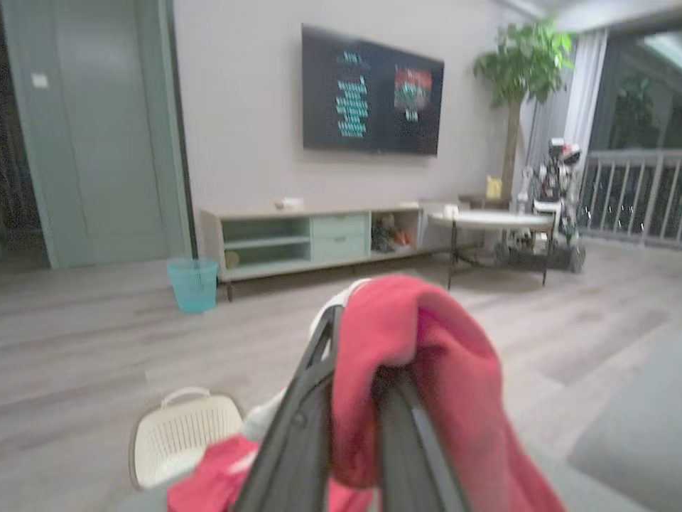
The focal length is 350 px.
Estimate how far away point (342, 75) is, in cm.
234.4
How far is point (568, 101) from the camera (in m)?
3.55
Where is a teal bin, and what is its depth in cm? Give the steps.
Location: (192, 272)
Endpoints: (172, 285), (216, 285)
Apparent span = 216 − 172 = 44 px
Actual span ≈ 22.3 cm
Distance = focal length × actual span / apparent span = 350 × 22.3 / 44 = 177.4 cm
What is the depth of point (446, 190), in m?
3.21
